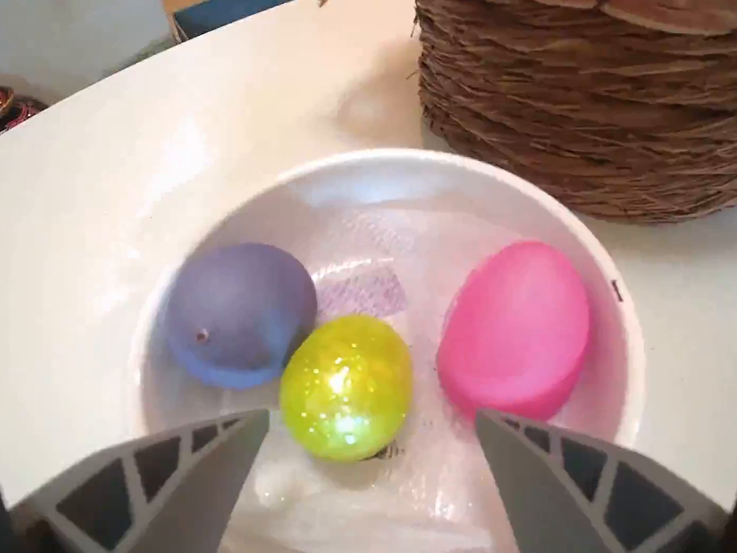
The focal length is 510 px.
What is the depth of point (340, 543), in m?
0.123
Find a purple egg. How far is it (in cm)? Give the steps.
Position in the image: (242, 302)
Endpoints: (193, 375), (281, 250)
Apparent size = √((281 - 193)² + (375 - 250)²) = 153 px
True size ≈ 4.3 cm
Depth = focal length × true size / apparent size = 510 × 4.3 / 153 = 14.3 cm
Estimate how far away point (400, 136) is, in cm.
26.1
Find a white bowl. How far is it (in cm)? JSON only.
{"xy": [406, 538], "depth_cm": 12.3}
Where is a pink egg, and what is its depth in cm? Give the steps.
Position in the image: (518, 320)
Endpoints: (447, 315), (586, 350)
Apparent size = √((586 - 447)² + (350 - 315)²) = 143 px
True size ≈ 3.7 cm
Depth = focal length × true size / apparent size = 510 × 3.7 / 143 = 13.2 cm
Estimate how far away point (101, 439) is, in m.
0.178
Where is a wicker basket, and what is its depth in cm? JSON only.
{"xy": [653, 66], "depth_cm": 14.5}
